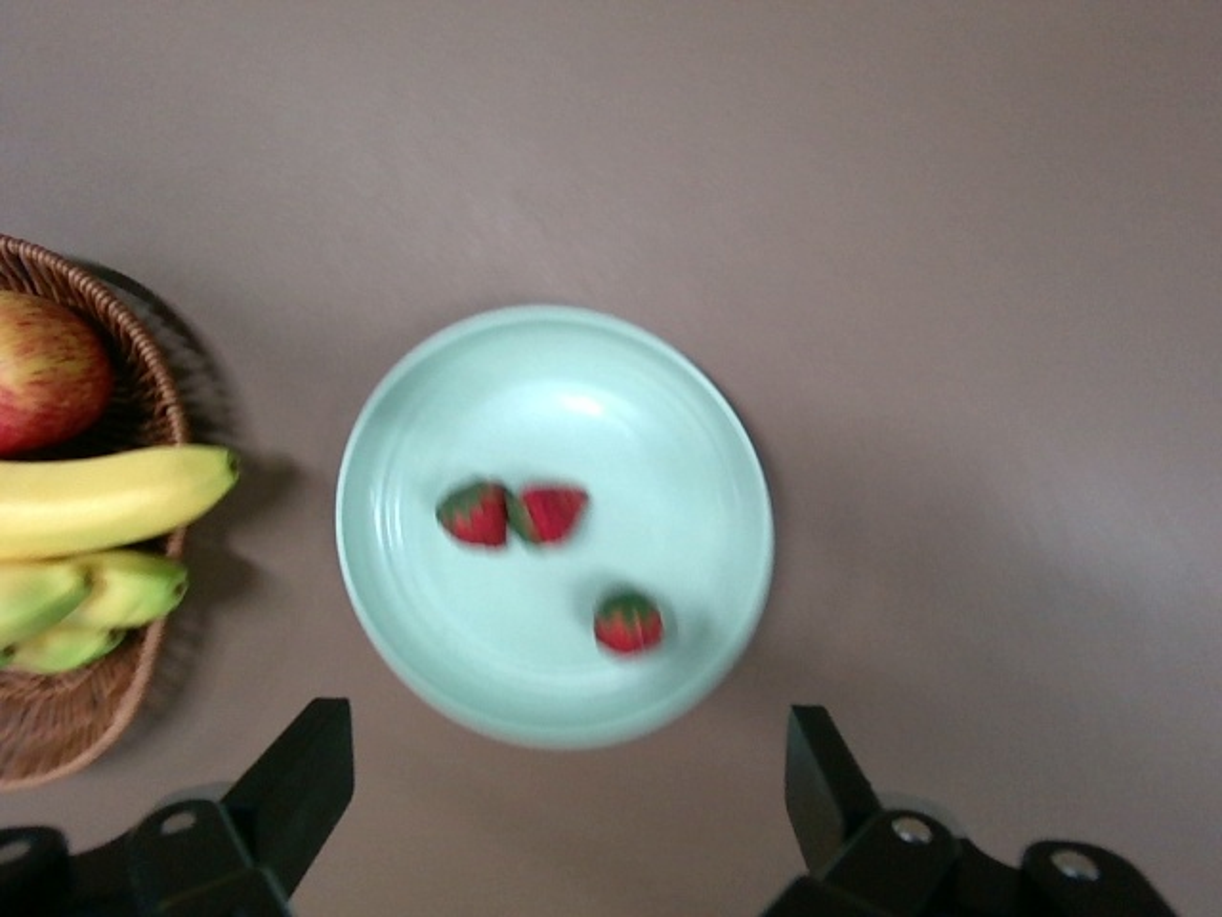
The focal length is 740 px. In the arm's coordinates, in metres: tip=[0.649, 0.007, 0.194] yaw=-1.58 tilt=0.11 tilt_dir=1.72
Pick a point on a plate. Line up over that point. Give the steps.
Plate: at (554, 373)
Where the gripper would land: (636, 557)
Offset right in the image: about -0.036 m
Offset up in the image: about 0.087 m
Image right, in the arm's axes = (cos(yaw), sin(yaw)) = (cos(-1.58), sin(-1.58)) = (-0.009, -1.000)
Image up, in the arm's axes = (-sin(yaw), cos(yaw)) = (1.000, -0.009)
Move = offset right * image right + offset up * image up = -0.036 * (-0.009, -1.000) + 0.087 * (1.000, -0.009) = (0.087, 0.035) m
Goal = tip + move = (0.649, 0.007) + (0.087, 0.035) = (0.736, 0.042) m
Distance to move = sqrt(0.087^2 + 0.035^2) = 0.094 m
Lined up already (within 0.02 m)? 0.094 >= 0.02, so no
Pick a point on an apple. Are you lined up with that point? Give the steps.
Apple: at (42, 369)
Where the gripper would land: (636, 557)
Offset right in the image: about -0.242 m
Offset up in the image: about 0.092 m
Image right, in the arm's axes = (cos(yaw), sin(yaw)) = (cos(-1.58), sin(-1.58)) = (-0.009, -1.000)
Image up, in the arm's axes = (-sin(yaw), cos(yaw)) = (1.000, -0.009)
Move = offset right * image right + offset up * image up = -0.242 * (-0.009, -1.000) + 0.092 * (1.000, -0.009) = (0.094, 0.241) m
Goal = tip + move = (0.649, 0.007) + (0.094, 0.241) = (0.743, 0.248) m
Distance to move = sqrt(0.094^2 + 0.241^2) = 0.259 m
Lined up (within 0.02 m)? 0.259 >= 0.02, so no
